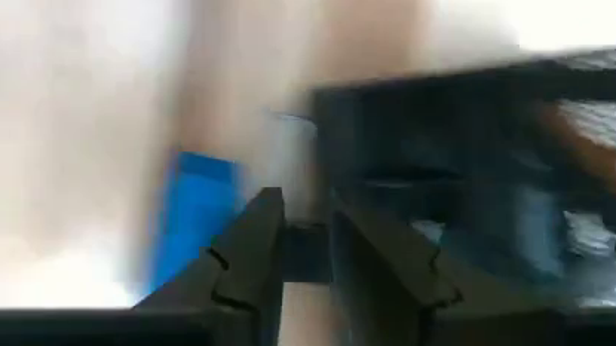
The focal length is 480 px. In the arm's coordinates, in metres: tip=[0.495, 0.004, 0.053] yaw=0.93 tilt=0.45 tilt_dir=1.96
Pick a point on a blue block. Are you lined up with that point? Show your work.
Blue block: at (187, 216)
Going straight down, the gripper lands at: (258, 183)
Gap right in the picture: about -0.023 m
Gap up in the picture: about -0.009 m
Picture right, in the arm's axes = (cos(yaw), sin(yaw)) = (cos(0.93), sin(0.93)) = (0.598, 0.802)
Picture up, in the arm's axes = (-sin(yaw), cos(yaw)) = (-0.802, 0.598)
Move = gap right * picture right + gap up * picture up = -0.023 * (0.598, 0.802) + (-0.009) * (-0.802, 0.598) = (-0.007, -0.024) m
New position = tip + move = (0.495, 0.004) + (-0.007, -0.024) = (0.488, -0.020) m
Distance to move = sqrt((-0.007)^2 + (-0.024)^2) = 0.025 m
Lined up (within 0.02 m)? 0.025 >= 0.02, so no
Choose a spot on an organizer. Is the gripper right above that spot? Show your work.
Organizer: at (555, 173)
Going straight down, the gripper lands at: (258, 183)
Gap right in the picture: about 0.090 m
Gap up in the picture: about 0.005 m
Picture right, in the arm's axes = (cos(yaw), sin(yaw)) = (cos(0.93), sin(0.93)) = (0.598, 0.802)
Picture up, in the arm's axes = (-sin(yaw), cos(yaw)) = (-0.802, 0.598)
Move = gap right * picture right + gap up * picture up = 0.090 * (0.598, 0.802) + 0.005 * (-0.802, 0.598) = (0.050, 0.075) m
New position = tip + move = (0.495, 0.004) + (0.050, 0.075) = (0.545, 0.079) m
Distance to move = sqrt(0.050^2 + 0.075^2) = 0.090 m
Lined up (within 0.02 m)? 0.090 >= 0.02, so no
